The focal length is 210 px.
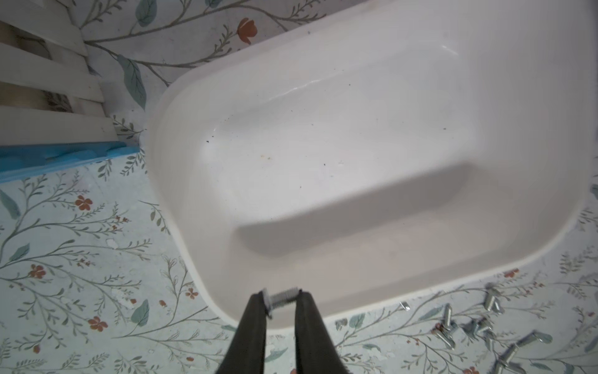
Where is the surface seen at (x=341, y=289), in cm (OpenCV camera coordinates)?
(4.2, 7.4, 15.9)

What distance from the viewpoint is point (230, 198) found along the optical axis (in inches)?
7.47

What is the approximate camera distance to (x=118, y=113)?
0.178 metres

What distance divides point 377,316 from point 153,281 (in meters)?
0.232

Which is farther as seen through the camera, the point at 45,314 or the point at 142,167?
the point at 45,314

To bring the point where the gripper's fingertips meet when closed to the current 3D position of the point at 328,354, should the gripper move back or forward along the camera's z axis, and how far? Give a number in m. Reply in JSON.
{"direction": "back", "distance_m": 0.037}

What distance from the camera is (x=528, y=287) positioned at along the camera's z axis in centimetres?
20.5

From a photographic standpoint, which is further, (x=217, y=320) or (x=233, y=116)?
(x=217, y=320)

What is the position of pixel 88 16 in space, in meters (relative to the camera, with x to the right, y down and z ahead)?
(-0.153, -0.123, 0.162)

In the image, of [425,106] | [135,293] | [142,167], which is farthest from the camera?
[135,293]

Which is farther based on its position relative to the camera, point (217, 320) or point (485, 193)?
point (217, 320)

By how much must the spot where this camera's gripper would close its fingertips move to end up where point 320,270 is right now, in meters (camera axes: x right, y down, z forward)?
(0.031, 0.021, 0.094)

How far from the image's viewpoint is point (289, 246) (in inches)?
7.81

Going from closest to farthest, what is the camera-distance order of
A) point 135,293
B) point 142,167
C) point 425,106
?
point 425,106
point 142,167
point 135,293

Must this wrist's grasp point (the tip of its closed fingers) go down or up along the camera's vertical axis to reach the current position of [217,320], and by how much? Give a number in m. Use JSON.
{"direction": "down", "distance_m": 0.084}

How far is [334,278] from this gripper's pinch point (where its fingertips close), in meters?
0.089

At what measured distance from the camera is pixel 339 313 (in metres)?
0.140

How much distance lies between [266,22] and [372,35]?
0.261ft

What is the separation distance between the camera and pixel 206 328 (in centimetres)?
22.5

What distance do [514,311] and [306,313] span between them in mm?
273

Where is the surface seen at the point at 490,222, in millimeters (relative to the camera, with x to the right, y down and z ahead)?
(155, 26, 159)

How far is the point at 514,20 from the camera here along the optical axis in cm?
14.2

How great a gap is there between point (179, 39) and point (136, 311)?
9.85 inches

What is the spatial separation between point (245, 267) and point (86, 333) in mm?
198

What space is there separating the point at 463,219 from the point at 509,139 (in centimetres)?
6.6

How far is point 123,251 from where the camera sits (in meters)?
0.207

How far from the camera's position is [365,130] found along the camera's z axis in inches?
6.71
